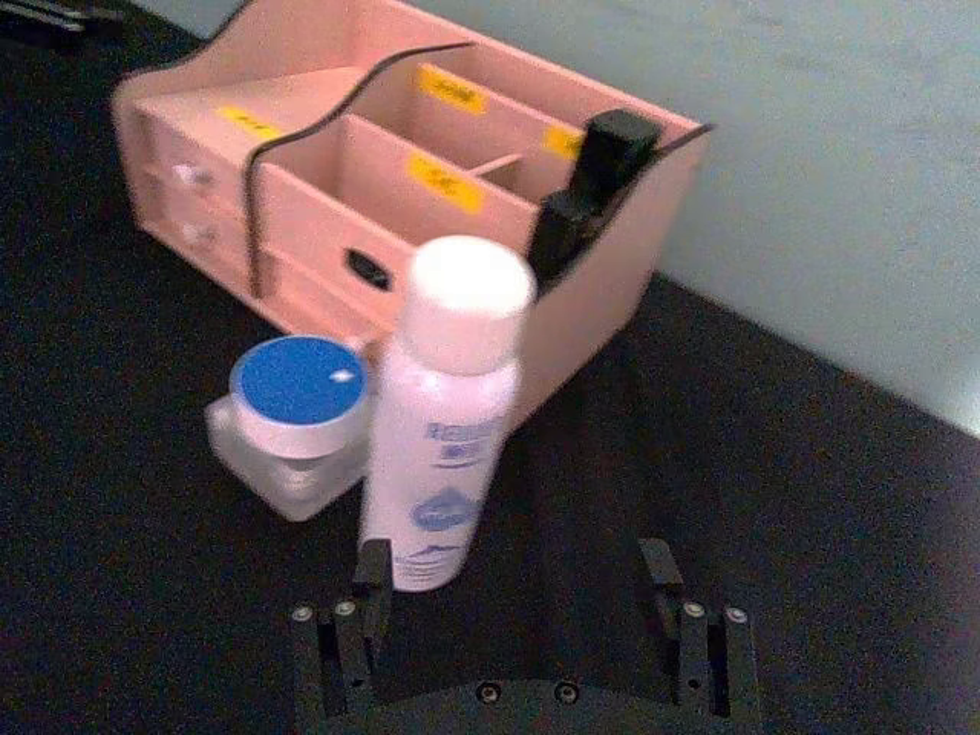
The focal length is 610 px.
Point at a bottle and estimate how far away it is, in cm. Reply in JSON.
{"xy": [450, 368], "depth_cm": 16.9}
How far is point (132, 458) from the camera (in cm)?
26.8
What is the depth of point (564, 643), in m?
0.25
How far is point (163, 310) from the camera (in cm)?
33.9
